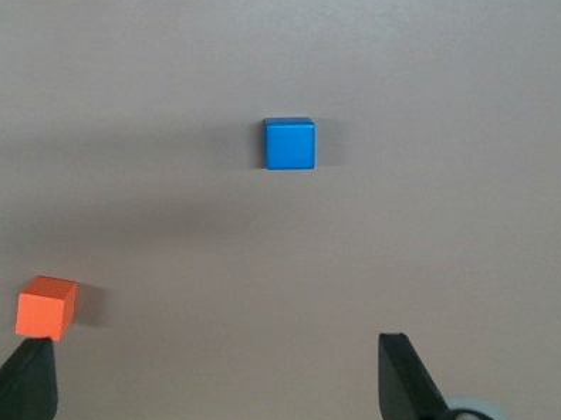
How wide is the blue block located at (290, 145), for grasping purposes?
Around 5.3 centimetres across.

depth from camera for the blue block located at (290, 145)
About 56.7 centimetres from the camera.

